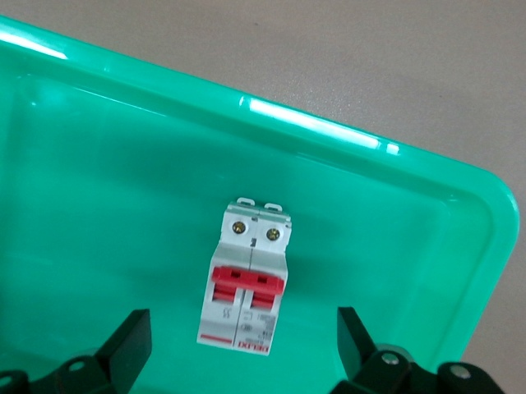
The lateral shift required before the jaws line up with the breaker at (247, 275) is 0.3cm to the right.
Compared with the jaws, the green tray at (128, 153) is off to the left.
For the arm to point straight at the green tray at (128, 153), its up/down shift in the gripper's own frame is 8.3cm up.
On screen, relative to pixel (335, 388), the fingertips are higher.
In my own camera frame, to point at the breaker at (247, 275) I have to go up.
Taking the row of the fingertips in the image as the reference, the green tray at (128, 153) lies above it.
